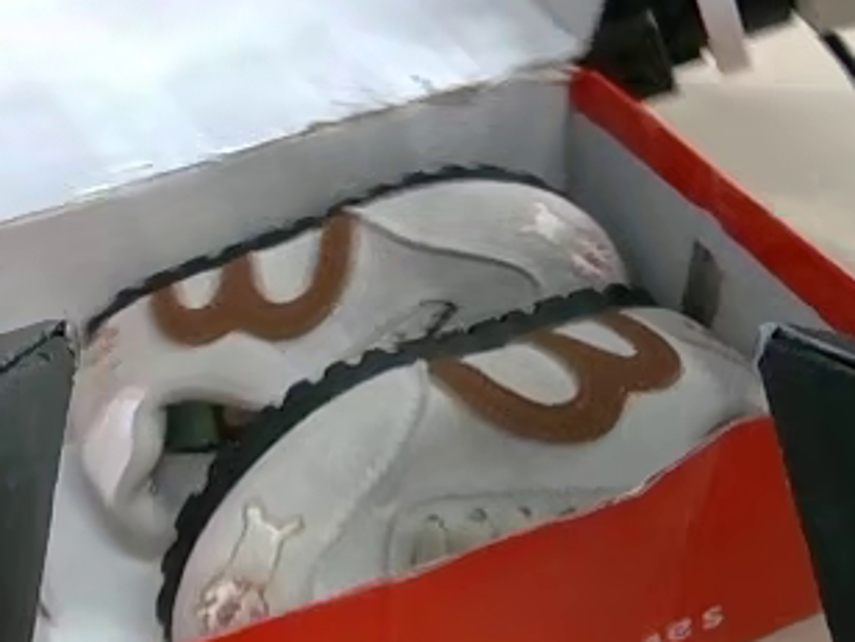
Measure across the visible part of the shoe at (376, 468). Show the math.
Physical size ≈ 13.4 cm
Opposite edges: (178, 537), (727, 348)
Size in pixels = √((727 − 178)² + (537 − 348)²) = 581 px
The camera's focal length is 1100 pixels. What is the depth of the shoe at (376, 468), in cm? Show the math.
Distance from the camera = focal length × physical size / size in pixels = 1100 × 13.4 / 581 = 25.4 cm
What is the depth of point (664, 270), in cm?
29.8
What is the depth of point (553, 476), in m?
0.233
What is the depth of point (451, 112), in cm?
31.0
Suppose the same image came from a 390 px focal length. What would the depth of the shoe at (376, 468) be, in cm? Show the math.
Distance from the camera = focal length × physical size / size in pixels = 390 × 13.4 / 581 = 9.0 cm
